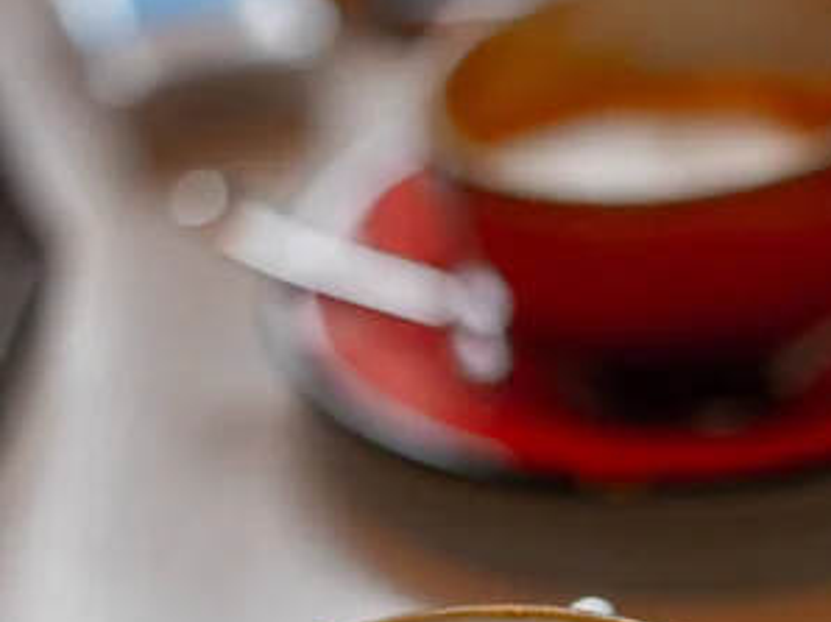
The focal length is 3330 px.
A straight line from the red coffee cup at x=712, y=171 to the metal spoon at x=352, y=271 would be 7 cm long.
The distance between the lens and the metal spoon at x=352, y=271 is 64 cm.
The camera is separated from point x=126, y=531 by 61 cm.
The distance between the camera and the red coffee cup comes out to 63 cm.
